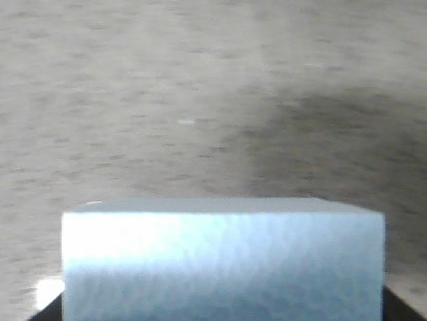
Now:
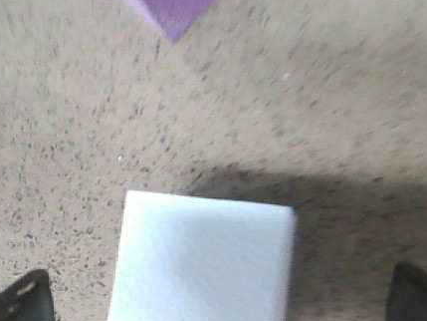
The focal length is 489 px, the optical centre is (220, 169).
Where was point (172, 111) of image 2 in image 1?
out of view
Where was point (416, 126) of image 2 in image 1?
[96, 85]
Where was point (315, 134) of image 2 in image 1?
[4, 98]
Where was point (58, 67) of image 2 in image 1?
out of view
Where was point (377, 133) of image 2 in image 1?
[61, 93]
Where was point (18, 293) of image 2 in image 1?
on the gripper
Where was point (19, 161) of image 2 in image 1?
out of view
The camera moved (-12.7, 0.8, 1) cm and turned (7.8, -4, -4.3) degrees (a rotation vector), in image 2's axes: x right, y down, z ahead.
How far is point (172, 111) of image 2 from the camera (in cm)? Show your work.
Match in image 1: out of view, so can't triangulate
Depth ≈ 24.5 cm
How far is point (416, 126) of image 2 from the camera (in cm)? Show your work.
Match in image 1: (96, 85)
Lens distortion: small
Corrected for the turn = (96, 85) rotated by (-7.8, 4, 4.3) degrees = (137, 146)
Disparity in x = 137 - 416 = -279 px
Pixels from centre = 137 - 220 = -83 px
Depth = (focal length * move right - pixels from centre * move ahead) / disparity = (489 * (-12.7) - (-83) * 1) / (-279) = (-6210.3 - (-83)) / (-279) = -6127.3 / (-279) = 22.0 cm
